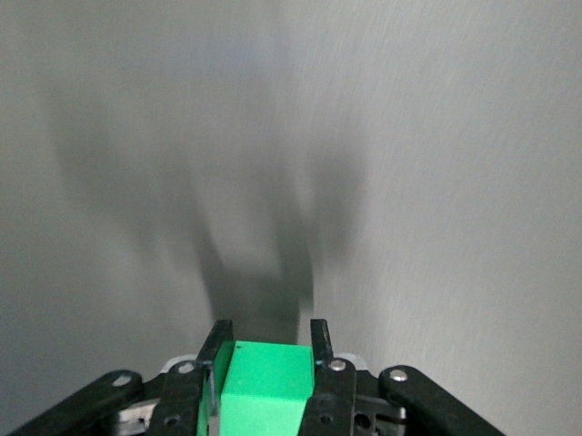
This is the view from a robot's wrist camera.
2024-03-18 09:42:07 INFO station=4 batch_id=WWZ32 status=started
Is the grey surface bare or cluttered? The grey surface is bare, with only shadows or reflections on it.
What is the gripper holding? The gripper is holding a bright green block between its fingers.
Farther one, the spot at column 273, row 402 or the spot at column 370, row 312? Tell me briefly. Looks like the spot at column 370, row 312.
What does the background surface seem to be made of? Brushed metal
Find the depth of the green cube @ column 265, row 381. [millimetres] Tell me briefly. 135 mm or so.
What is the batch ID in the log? The batch ID is WWZ32.
